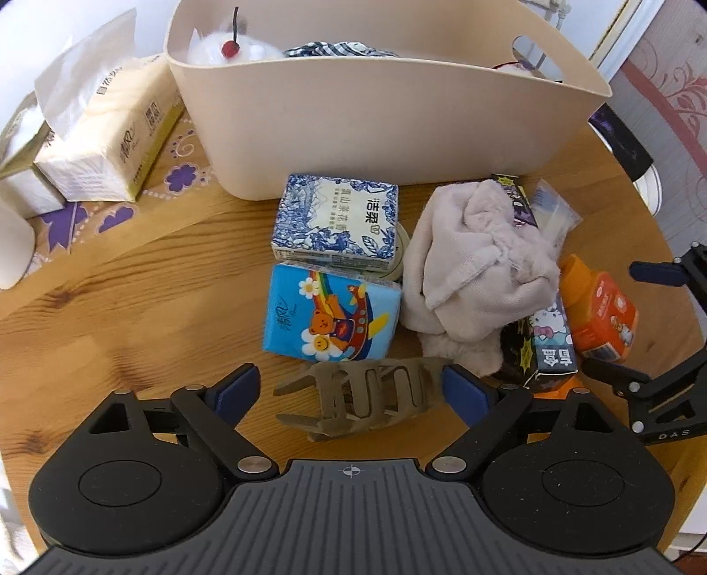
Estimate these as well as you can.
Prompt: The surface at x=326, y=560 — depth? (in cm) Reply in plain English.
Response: The surface at x=326, y=560 appears at a camera distance of 3.7 cm.

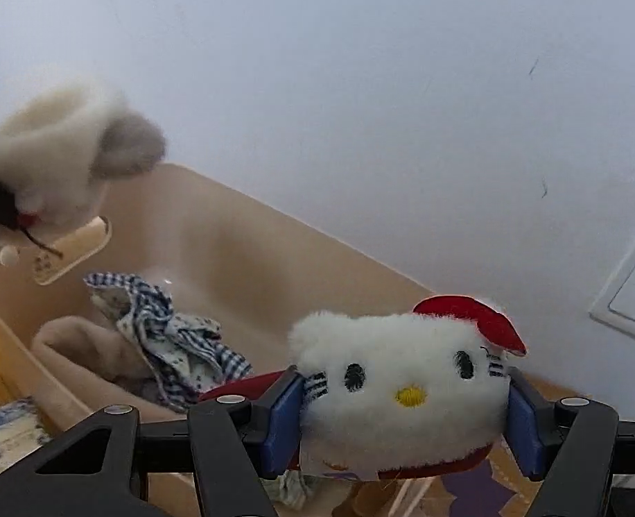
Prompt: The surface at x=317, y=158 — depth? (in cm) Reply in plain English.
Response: The surface at x=317, y=158 appears at a camera distance of 42.5 cm.

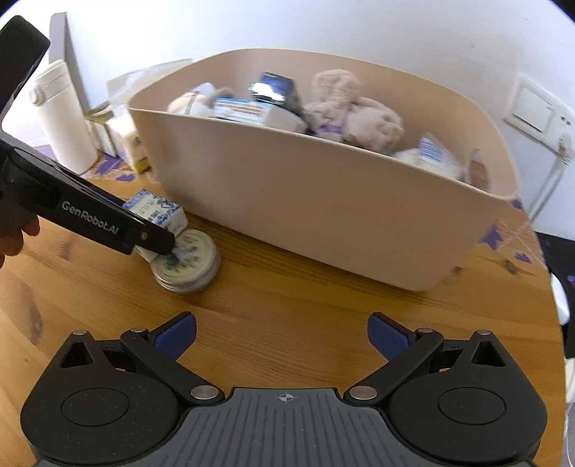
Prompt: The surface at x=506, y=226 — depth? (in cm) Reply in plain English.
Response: The surface at x=506, y=226 appears at a camera distance of 23.0 cm.

